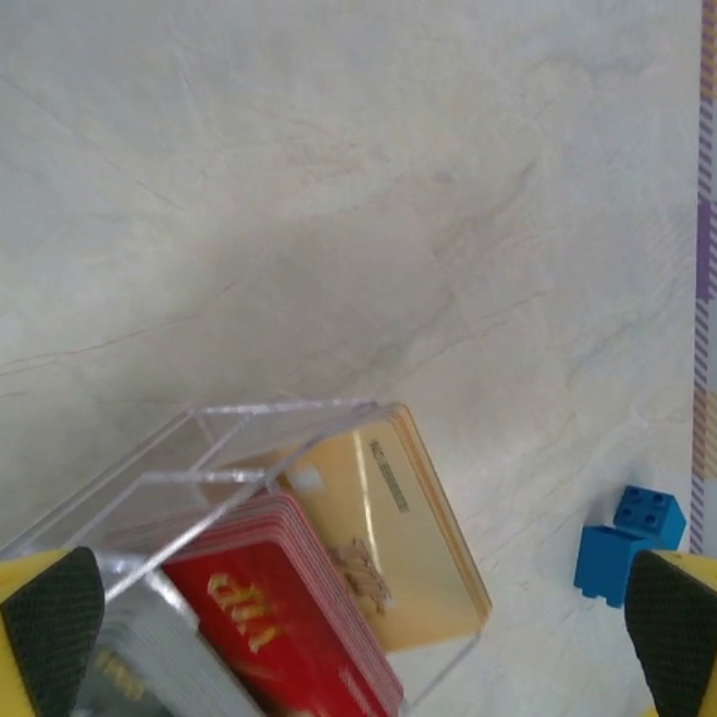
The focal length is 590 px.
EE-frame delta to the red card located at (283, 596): left by 2.0 cm, down by 4.7 cm, forward by 3.9 cm
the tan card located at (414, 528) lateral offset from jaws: right by 1.5 cm
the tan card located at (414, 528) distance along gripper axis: 5.9 cm
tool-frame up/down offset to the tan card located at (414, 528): down by 4.2 cm
